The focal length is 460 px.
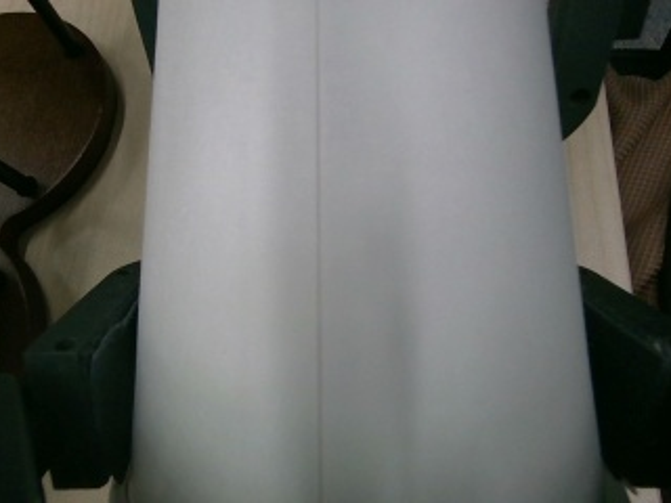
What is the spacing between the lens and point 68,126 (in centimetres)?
17.1

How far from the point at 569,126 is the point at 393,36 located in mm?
39

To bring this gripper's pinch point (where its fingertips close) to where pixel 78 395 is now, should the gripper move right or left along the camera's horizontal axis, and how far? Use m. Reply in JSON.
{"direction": "left", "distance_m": 0.036}

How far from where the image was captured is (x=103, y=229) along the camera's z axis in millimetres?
168

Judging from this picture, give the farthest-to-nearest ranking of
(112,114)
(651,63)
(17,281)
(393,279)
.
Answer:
(651,63) → (112,114) → (17,281) → (393,279)

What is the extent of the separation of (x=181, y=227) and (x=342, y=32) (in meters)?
0.03

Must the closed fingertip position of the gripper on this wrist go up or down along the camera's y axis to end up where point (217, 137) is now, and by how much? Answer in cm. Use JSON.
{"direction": "up", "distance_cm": 2.1}

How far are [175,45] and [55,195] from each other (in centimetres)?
13.1

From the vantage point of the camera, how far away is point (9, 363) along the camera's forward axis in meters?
0.14

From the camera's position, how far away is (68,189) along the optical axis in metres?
0.17

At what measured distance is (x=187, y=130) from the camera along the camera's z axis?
6.1 cm

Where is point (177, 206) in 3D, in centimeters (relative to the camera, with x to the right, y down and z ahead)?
(-2.1, -0.6, 6.0)

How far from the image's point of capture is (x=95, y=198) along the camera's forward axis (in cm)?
17.3

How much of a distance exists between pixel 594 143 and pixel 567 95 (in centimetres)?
11.1

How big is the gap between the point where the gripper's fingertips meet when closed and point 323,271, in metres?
0.06

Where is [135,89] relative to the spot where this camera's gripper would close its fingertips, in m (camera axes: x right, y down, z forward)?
(-0.088, -0.077, 0.076)

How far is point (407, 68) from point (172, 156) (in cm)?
3.3

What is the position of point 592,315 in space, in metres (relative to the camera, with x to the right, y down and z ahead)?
(0.037, 0.009, 0.068)

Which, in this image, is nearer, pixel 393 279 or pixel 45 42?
pixel 393 279

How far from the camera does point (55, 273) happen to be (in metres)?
0.16

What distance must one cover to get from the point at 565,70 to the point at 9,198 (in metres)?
0.18

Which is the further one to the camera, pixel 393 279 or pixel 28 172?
pixel 28 172

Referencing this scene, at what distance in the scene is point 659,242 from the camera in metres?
0.21

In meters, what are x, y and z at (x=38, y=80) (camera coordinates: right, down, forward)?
(-0.124, -0.072, 0.179)

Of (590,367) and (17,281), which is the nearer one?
(590,367)

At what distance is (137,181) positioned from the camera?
174mm

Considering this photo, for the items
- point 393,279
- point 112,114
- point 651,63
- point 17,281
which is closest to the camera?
point 393,279
